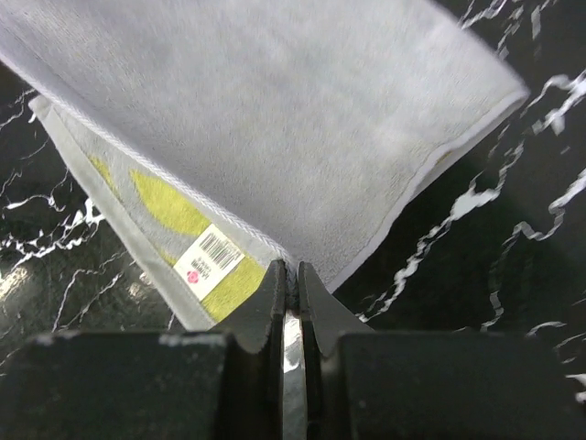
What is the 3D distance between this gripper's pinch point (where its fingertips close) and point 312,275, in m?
0.023

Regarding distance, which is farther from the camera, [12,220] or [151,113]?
[12,220]

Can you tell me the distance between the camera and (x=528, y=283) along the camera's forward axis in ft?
0.689

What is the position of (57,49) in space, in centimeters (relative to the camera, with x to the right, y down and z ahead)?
(-13.4, -9.8, 19.9)

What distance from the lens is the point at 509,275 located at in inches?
8.34

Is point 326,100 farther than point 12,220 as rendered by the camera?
No

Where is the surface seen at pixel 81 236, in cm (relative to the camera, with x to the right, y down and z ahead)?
(-15.8, 0.9, 26.1)

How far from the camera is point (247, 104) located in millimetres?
218

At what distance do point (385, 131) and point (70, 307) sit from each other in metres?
0.252

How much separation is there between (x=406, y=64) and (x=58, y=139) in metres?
0.255

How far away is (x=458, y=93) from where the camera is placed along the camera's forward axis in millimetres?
215

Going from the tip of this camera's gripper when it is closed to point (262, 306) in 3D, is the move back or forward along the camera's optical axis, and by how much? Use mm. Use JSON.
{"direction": "back", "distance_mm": 53}

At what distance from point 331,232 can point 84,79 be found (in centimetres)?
16.8

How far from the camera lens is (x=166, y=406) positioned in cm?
3.2

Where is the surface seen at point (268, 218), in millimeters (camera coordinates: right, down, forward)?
(-16, -3, 205)

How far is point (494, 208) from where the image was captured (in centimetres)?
21.6

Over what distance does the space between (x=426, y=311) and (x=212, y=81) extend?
0.192 m

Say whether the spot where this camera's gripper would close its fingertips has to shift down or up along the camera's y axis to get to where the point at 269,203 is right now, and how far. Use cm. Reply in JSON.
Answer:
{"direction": "up", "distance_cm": 3.1}

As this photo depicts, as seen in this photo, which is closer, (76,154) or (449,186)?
(449,186)

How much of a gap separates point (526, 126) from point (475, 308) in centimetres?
11.5

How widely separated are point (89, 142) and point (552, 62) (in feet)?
1.030

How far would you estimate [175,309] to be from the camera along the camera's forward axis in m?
0.244

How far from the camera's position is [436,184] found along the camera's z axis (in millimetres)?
222

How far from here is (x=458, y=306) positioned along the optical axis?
215 millimetres

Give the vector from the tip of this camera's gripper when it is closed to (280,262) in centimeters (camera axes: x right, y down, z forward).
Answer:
(-0.5, -0.4, -0.4)
